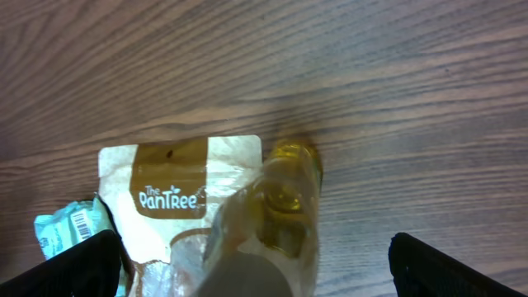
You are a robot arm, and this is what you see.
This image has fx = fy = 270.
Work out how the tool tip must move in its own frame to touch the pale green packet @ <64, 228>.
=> left by 7.1 inches, down by 3.8 inches, forward by 4.6 inches
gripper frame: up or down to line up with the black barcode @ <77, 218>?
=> down
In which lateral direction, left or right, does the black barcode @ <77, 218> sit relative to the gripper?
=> left
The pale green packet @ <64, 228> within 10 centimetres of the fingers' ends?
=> no
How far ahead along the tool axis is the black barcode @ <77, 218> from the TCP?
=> around 4.7 inches
